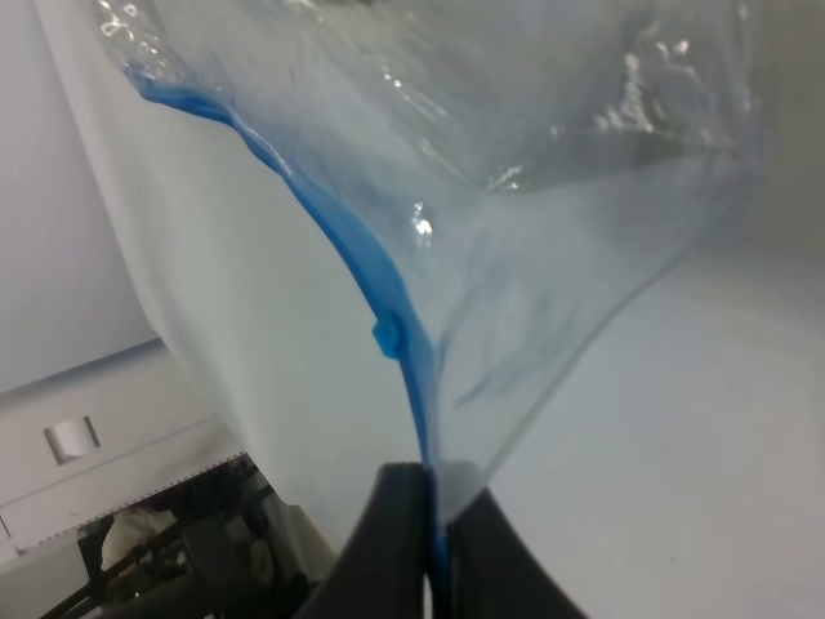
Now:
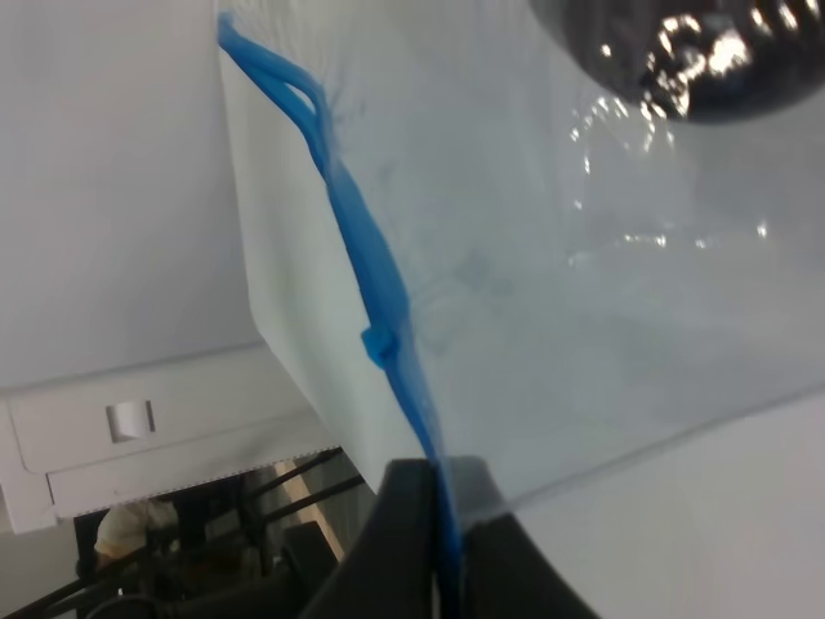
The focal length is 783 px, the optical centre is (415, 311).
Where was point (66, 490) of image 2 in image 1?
[20, 521]
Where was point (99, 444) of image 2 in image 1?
[45, 468]
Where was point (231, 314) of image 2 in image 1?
[126, 313]
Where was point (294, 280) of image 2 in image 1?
[153, 267]
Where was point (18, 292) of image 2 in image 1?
out of view
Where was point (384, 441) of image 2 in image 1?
[253, 422]
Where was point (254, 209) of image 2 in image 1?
[109, 199]
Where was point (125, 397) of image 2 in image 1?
[62, 417]
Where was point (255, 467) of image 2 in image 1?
[215, 465]
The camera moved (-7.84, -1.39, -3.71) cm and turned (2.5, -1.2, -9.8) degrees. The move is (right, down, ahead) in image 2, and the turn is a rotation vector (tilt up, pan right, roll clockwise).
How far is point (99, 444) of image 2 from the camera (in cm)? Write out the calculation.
In image 1: (45, 468)
Lens distortion: small
Without the rotation = (45, 468) rotated by (-2.5, 1.2, 9.8) degrees = (38, 438)
Parallax in x = 38 - 99 = -61 px
Pixels from centre = 38 - 415 = -377 px
Depth = (focal length * move right - pixels from centre * move ahead) / parallax = (783 * (-7.84) - (-377) * (-3.71)) / (-61) = (-6138.72 - 1398.67) / (-61) = -7537.39 / (-61) = 123.6 cm
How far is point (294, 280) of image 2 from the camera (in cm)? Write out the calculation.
In image 1: (153, 267)
Lens distortion: small
Without the rotation = (153, 267) rotated by (-2.5, 1.2, 9.8) degrees = (180, 259)
Parallax in x = 180 - 294 = -114 px
Pixels from centre = 180 - 415 = -235 px
Depth = (focal length * move right - pixels from centre * move ahead) / parallax = (783 * (-7.84) - (-235) * (-3.71)) / (-114) = (-6138.72 - 871.85) / (-114) = -7010.57 / (-114) = 61.5 cm
